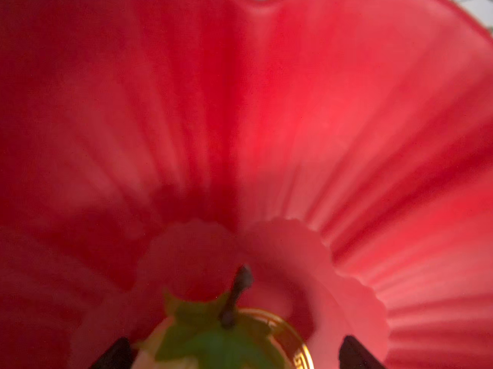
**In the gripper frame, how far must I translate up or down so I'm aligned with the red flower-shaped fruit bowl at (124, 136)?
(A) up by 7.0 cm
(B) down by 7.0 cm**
(A)

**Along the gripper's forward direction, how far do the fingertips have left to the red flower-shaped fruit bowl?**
1.7 cm.

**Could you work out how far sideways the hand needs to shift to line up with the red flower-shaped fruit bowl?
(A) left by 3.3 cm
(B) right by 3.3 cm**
(A)

